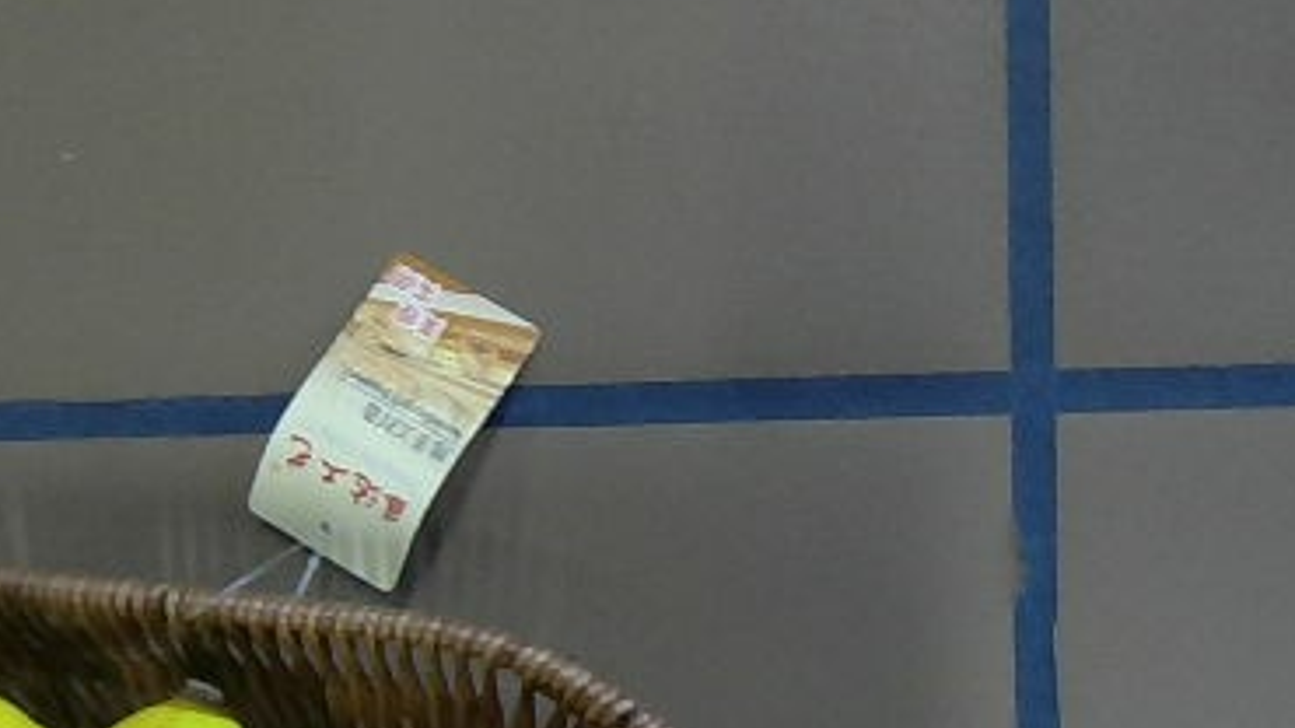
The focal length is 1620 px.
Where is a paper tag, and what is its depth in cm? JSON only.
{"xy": [390, 407], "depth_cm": 38.2}
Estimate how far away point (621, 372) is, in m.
0.38
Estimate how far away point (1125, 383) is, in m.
0.37
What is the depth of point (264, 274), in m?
0.40
